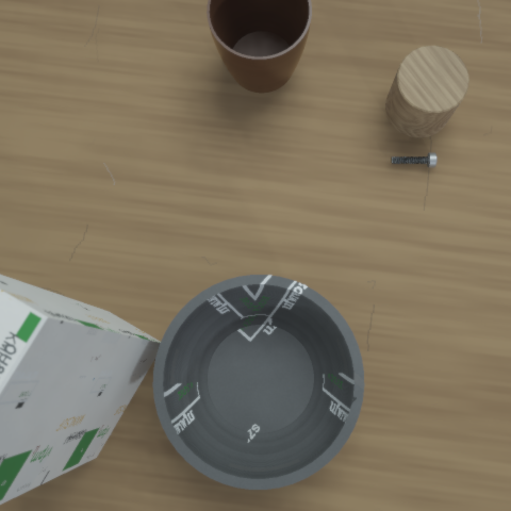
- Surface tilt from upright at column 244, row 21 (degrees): 10 degrees
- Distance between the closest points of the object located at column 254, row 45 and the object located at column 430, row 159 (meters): 0.07 metres
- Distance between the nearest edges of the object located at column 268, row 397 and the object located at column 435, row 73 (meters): 0.10 metres
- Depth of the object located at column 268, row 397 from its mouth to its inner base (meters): 0.03 metres
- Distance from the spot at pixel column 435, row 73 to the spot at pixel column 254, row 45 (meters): 0.10 metres
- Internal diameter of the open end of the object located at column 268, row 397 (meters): 0.08 metres
